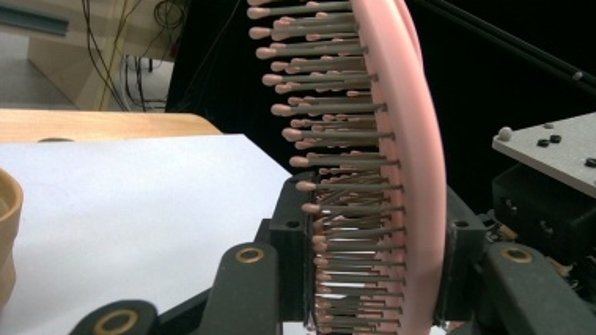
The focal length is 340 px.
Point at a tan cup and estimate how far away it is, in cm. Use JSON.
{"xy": [0, 235], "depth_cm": 16.3}
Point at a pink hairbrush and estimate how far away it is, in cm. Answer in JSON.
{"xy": [386, 181], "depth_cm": 8.5}
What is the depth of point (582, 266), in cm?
14.5
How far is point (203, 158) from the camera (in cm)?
45.1
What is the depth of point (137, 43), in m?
1.428
